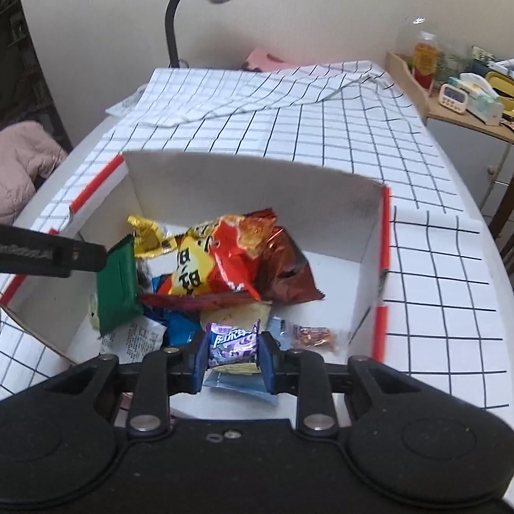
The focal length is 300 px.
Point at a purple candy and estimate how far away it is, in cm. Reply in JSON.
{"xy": [231, 345], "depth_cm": 14.5}
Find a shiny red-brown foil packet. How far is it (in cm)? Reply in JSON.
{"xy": [284, 277], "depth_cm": 24.5}
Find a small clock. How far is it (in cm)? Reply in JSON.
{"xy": [453, 99], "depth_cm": 49.4}
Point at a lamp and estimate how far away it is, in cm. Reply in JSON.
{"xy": [170, 34], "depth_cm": 59.9}
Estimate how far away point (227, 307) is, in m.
0.219
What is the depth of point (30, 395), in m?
0.057
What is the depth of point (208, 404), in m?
0.236
